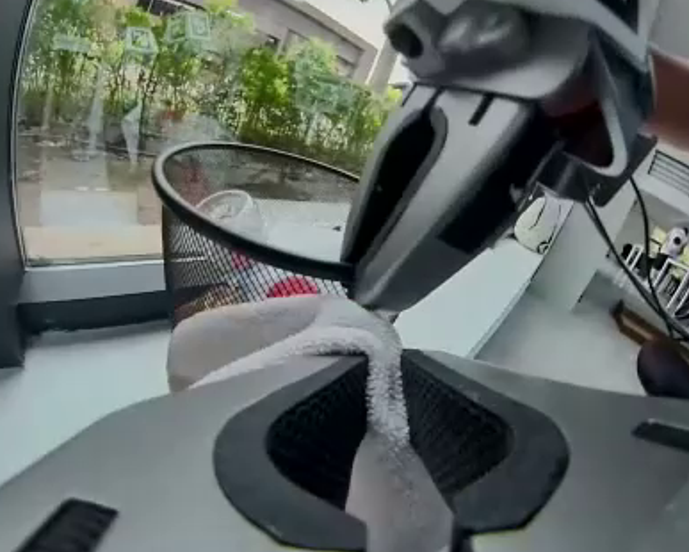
Weighing point (421, 287) against point (513, 410) for camera distance, the nearer is point (513, 410).
Comparing point (374, 392) and point (162, 317), the more distant object is point (162, 317).
Straight-line distance, point (162, 317) to point (444, 9): 17.0 inches.
The distance from the camera to point (417, 184) comes out to 3.5 inches.
The estimated distance from point (421, 287) to point (417, 184) is 1.5 inches.
From the lens, point (394, 428) is about 3.9 inches away.
